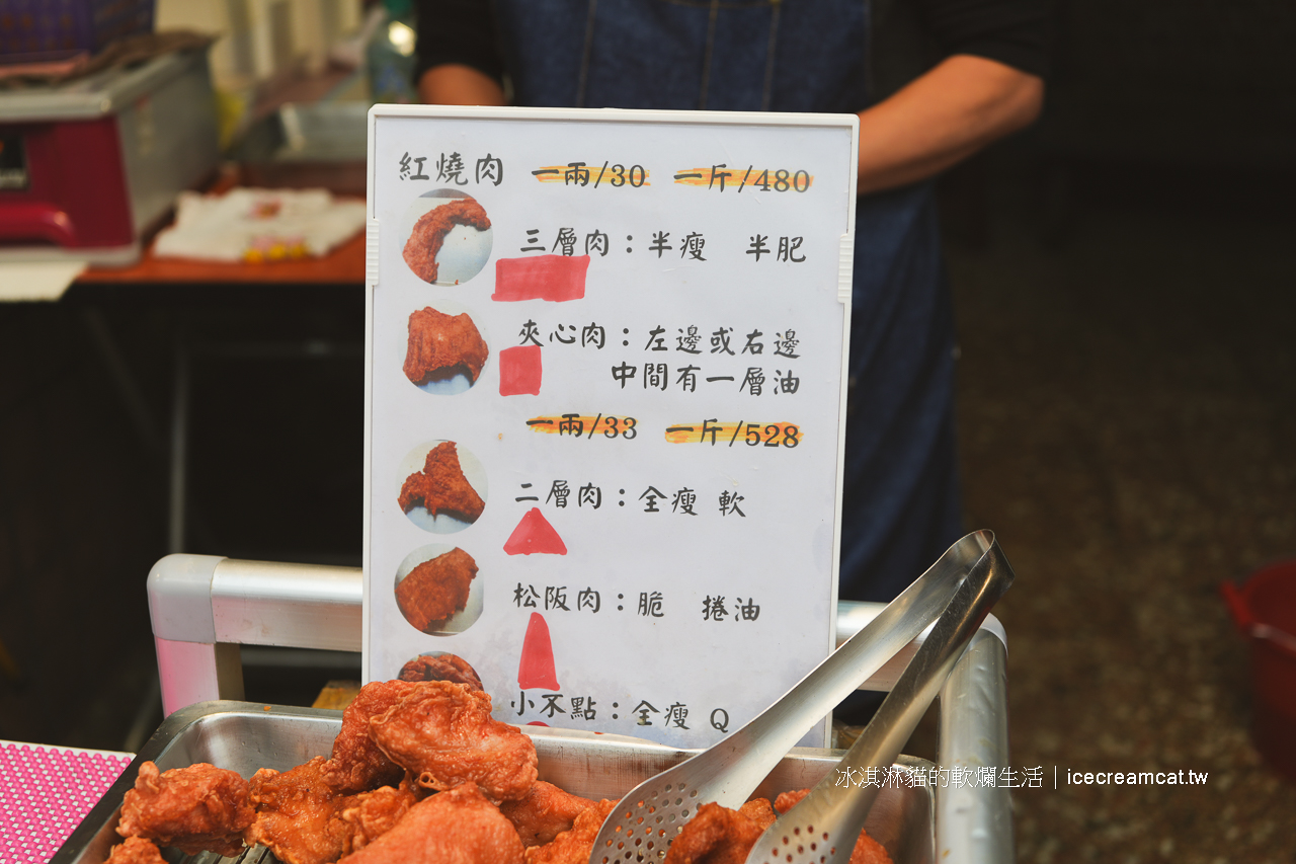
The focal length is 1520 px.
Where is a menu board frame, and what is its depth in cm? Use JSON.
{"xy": [652, 126], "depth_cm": 91.6}
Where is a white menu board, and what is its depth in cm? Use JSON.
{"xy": [608, 406], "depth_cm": 93.4}
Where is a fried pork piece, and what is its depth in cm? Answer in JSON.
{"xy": [455, 740], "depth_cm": 88.5}
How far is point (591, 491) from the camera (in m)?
0.940
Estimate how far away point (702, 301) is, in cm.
92.4
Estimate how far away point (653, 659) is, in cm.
94.4
